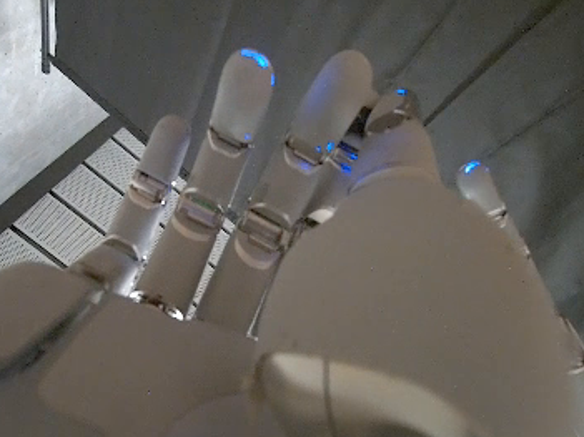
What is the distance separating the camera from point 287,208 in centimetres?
12.2

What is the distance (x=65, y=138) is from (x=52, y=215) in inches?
11.90

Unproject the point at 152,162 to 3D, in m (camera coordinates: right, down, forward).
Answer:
(-0.053, -0.019, 0.132)

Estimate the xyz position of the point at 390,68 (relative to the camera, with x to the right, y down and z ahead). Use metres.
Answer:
(0.151, -0.222, 0.636)

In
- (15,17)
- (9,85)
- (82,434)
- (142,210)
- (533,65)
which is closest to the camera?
(82,434)

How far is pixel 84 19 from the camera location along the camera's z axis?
774 millimetres

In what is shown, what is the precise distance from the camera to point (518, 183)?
68.5 centimetres

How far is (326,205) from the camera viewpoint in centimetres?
13.0

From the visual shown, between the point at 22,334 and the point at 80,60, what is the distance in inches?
39.33

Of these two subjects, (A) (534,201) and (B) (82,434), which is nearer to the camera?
(B) (82,434)

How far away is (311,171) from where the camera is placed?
0.12 metres

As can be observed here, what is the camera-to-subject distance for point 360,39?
2.047ft

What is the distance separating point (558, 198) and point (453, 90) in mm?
244

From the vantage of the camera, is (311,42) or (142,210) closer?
(142,210)

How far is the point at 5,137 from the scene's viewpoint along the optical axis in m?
1.04

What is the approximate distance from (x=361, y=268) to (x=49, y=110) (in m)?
1.46

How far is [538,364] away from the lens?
0.06 metres

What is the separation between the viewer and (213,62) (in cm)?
72.8

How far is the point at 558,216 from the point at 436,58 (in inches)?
12.87

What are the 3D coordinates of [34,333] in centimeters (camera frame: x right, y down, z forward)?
(-4.1, 1.7, 5.3)

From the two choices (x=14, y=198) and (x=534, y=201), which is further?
(x=14, y=198)

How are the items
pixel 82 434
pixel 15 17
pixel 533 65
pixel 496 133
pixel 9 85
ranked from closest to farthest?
1. pixel 82 434
2. pixel 533 65
3. pixel 496 133
4. pixel 15 17
5. pixel 9 85

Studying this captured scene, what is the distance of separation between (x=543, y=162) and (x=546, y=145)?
2.7 centimetres
